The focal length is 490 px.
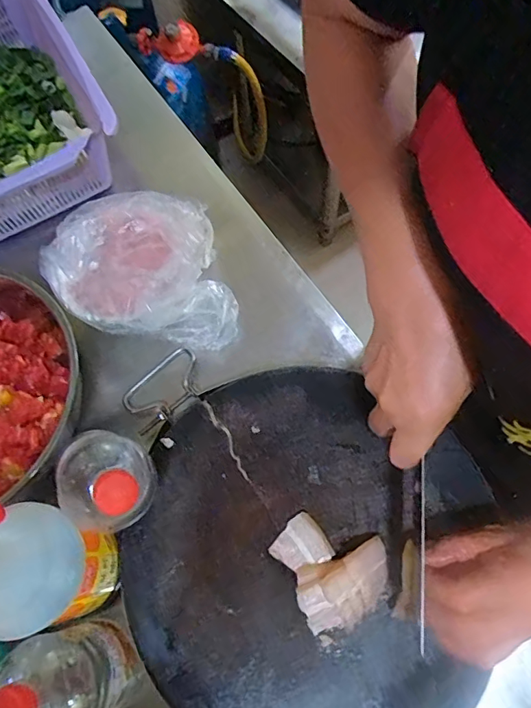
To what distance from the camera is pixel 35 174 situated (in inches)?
20.03

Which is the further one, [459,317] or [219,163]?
[219,163]

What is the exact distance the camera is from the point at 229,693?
384 millimetres

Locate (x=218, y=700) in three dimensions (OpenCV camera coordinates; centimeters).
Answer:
(-3.7, 27.2, 38.3)

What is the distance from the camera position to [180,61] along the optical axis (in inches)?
40.87

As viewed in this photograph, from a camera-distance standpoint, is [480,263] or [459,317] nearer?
[480,263]

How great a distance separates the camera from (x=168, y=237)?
50.1 cm

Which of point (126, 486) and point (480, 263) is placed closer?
point (480, 263)

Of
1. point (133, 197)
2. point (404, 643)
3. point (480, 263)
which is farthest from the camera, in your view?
point (133, 197)

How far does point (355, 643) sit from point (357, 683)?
27 mm

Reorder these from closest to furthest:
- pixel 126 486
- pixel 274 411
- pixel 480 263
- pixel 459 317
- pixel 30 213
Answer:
pixel 480 263
pixel 459 317
pixel 126 486
pixel 274 411
pixel 30 213

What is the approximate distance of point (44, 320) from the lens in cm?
52.7

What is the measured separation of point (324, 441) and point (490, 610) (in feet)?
0.599

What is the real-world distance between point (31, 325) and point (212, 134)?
3.392ft

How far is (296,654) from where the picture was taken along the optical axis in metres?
0.389

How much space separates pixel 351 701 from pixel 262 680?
70mm

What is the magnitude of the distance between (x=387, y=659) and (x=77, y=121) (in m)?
0.685

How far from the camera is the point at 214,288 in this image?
522 millimetres

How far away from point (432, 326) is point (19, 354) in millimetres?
410

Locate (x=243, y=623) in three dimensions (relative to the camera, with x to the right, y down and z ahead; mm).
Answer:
(-18, 224, 404)

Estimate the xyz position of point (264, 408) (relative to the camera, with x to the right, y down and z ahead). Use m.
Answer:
(-0.001, 0.052, 0.462)

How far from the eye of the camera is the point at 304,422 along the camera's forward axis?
457 mm

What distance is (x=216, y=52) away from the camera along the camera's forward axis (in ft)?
3.362
